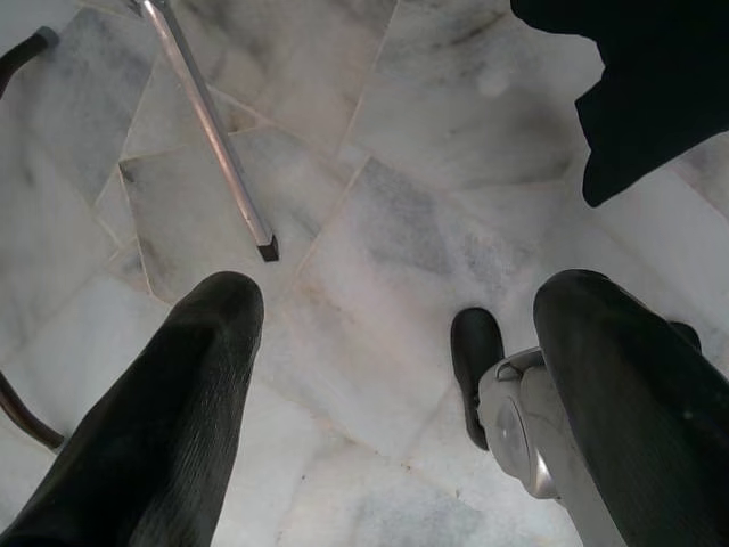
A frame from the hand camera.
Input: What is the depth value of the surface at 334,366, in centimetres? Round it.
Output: 64
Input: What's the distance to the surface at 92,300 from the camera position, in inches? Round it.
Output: 26
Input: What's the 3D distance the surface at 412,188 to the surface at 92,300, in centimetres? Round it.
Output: 49
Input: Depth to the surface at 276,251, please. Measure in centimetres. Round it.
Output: 64
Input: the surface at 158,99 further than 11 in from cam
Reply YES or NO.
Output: YES
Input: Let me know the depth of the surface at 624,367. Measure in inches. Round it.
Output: 3
